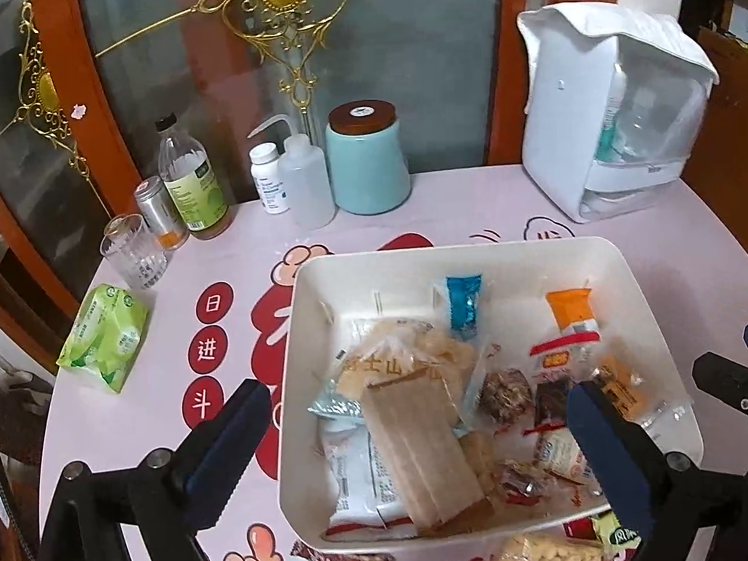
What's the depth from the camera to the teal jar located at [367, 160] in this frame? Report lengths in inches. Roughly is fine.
16in
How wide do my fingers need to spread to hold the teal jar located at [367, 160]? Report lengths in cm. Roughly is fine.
10cm
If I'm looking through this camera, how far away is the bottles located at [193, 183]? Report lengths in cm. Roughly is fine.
39cm
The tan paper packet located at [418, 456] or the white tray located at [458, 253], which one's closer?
the tan paper packet
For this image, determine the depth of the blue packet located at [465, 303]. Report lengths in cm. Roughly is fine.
33cm
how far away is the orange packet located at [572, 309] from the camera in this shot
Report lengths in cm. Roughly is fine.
35cm
